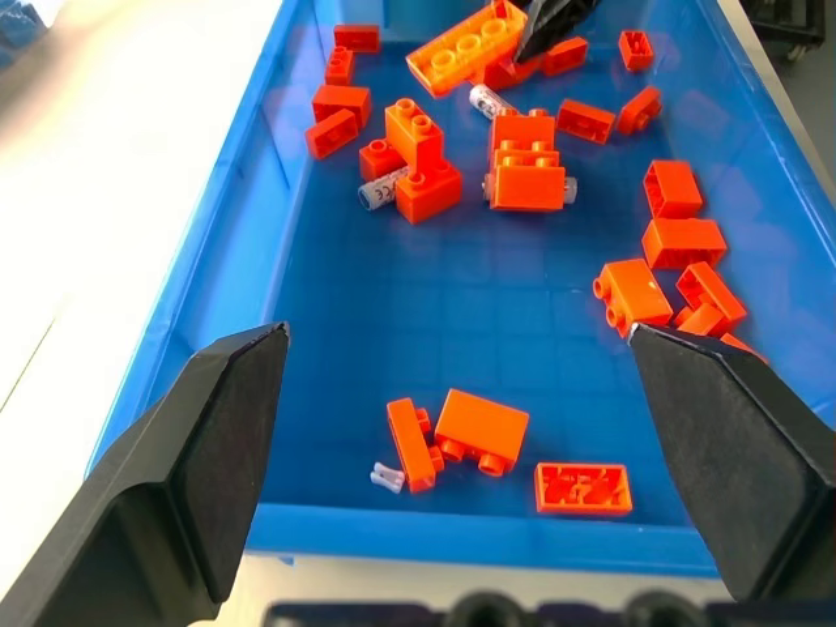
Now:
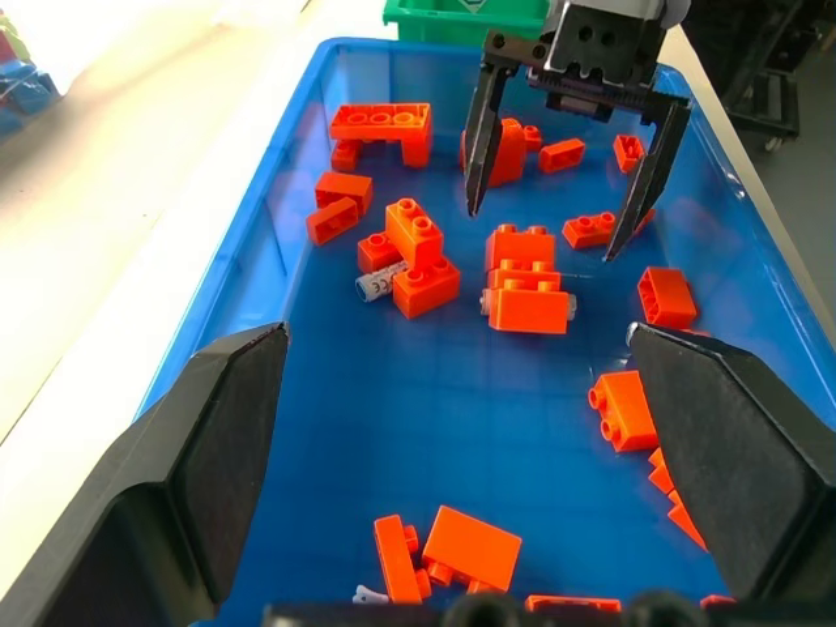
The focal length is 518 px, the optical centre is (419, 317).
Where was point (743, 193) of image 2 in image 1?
[754, 76]
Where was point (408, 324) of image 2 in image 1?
[412, 228]
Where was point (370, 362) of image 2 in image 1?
[376, 266]
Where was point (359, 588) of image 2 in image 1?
[377, 465]
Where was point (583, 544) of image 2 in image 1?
[589, 421]
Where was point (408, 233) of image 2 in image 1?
[408, 132]
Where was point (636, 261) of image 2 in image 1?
[642, 156]
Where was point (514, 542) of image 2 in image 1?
[521, 418]
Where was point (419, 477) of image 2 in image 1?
[429, 368]
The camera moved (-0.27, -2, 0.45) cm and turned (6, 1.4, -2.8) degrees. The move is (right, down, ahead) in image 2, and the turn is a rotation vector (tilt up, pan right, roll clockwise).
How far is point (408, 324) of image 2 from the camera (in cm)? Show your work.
Match in image 1: (412, 228)
Lens distortion: small
With the camera's turn undone = (412, 228) rotated by (-6, -1.4, 2.8) degrees = (402, 282)
Disparity in y = 282 - 324 = -42 px
Pixels from centre = 282 - 317 = -35 px
Depth = (focal length * move down - pixels from centre * move ahead) / disparity = (518 * (-2) - (-35) * 0.45) / (-42) = (-1036 - (-15.75)) / (-42) = -1020.25 / (-42) = 24.3 cm
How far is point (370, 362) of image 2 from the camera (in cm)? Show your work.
Match in image 1: (376, 266)
Lens distortion: small
With the camera's turn undone = (376, 266) rotated by (-6, -1.4, 2.8) degrees = (365, 318)
Disparity in y = 318 - 362 = -44 px
Pixels from centre = 318 - 317 = 1 px
Depth = (focal length * move down - pixels from centre * move ahead) / disparity = (518 * (-2) - 1 * 0.45) / (-44) = (-1036 - 0.45) / (-44) = -1036.45 / (-44) = 23.6 cm
